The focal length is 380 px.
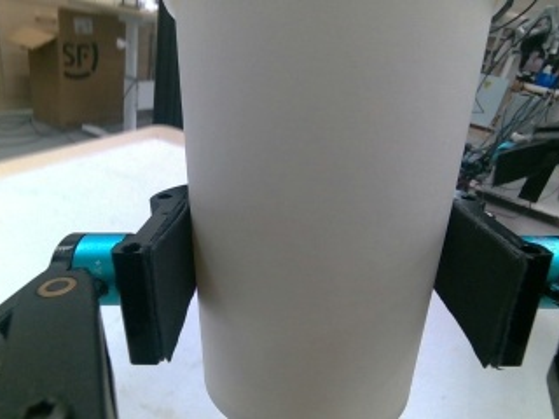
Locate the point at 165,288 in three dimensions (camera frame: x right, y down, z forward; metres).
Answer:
(-0.023, 0.016, 0.076)

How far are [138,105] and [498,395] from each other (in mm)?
2155

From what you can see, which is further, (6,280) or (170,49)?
(170,49)

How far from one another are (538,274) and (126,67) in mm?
2225

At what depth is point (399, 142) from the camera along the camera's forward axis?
0.211 feet

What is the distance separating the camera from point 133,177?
0.386 meters

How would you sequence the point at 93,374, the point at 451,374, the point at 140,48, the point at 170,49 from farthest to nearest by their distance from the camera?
the point at 140,48, the point at 170,49, the point at 451,374, the point at 93,374

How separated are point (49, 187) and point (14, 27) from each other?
8.279 ft

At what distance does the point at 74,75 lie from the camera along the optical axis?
2.161m

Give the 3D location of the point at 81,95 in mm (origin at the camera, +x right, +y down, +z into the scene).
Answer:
(-1183, -684, 2246)

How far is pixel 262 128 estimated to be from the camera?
6.6 centimetres

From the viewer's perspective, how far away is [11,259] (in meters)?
0.244

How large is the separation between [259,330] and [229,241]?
0.068 ft

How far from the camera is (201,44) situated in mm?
69

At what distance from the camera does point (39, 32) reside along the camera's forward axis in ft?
6.794

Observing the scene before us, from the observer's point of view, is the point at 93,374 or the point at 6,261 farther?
the point at 6,261

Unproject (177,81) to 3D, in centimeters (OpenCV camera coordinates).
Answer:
(-33.7, -42.4, 124.8)

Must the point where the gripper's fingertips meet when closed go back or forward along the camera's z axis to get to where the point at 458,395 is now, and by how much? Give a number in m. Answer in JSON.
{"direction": "forward", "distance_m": 0.099}

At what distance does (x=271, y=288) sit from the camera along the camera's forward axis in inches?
3.00

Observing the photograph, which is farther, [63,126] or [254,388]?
[63,126]

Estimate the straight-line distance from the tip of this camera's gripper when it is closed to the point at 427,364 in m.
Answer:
0.167

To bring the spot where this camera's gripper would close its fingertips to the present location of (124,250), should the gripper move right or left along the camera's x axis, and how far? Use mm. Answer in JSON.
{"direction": "left", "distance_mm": 39}

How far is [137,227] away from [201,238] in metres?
0.239

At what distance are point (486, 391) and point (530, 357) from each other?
5.9 centimetres

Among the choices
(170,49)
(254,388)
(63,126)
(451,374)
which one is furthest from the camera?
(63,126)

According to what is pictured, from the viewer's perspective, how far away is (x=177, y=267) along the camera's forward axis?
8.2cm

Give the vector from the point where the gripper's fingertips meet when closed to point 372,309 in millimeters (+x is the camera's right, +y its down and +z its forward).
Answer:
(10, 13, -35)
